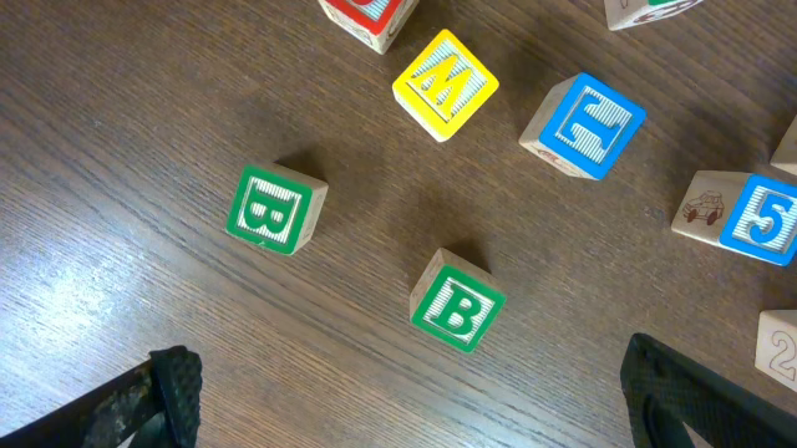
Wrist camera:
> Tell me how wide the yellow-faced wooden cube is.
3.2 cm.
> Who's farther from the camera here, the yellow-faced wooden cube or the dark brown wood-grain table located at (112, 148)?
The dark brown wood-grain table.
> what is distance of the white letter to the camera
15.2 cm.
